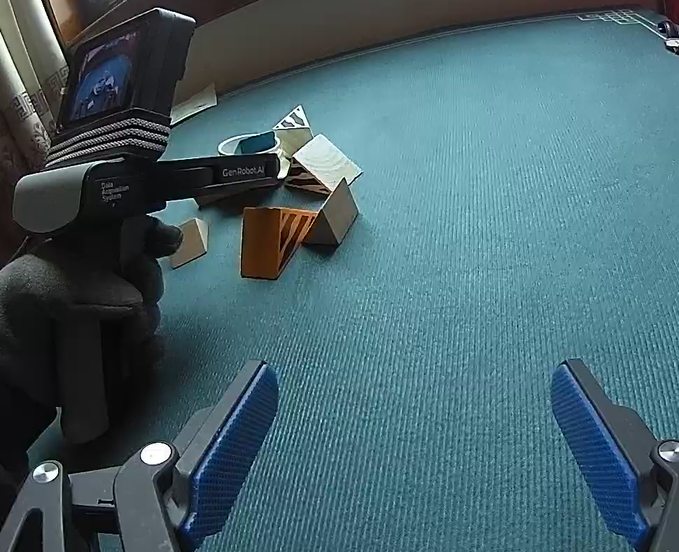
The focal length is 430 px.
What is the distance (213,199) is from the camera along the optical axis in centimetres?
35.0

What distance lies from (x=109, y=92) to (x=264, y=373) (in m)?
0.163

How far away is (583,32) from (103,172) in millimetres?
484

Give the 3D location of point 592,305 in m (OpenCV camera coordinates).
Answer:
(0.104, 0.014, 0.156)

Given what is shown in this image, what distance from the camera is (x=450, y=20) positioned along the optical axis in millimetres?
515

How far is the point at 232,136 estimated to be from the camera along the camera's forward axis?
45.7 centimetres

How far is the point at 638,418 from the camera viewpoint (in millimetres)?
74

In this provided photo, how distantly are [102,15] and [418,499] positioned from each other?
0.970 meters

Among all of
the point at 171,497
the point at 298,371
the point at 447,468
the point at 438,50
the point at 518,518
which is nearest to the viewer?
the point at 171,497

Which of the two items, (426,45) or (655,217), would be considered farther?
(426,45)

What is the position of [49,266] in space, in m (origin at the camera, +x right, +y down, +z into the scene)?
(-0.135, -0.002, 0.166)

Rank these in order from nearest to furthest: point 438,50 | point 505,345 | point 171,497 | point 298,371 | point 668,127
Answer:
point 171,497, point 505,345, point 298,371, point 668,127, point 438,50

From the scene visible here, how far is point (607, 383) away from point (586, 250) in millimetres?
71

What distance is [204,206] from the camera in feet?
1.160

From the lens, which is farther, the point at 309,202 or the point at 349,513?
the point at 309,202

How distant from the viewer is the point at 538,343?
0.156 metres

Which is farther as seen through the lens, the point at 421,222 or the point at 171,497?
the point at 421,222

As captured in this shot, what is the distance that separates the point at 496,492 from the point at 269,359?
12.1cm

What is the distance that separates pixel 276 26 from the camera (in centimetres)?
57.9

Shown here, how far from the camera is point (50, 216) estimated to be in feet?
0.532

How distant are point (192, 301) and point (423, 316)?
0.491 feet

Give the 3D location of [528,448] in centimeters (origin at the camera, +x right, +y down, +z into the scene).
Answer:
(6.2, 6.1, 13.0)

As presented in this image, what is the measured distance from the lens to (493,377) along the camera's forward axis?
0.508 ft
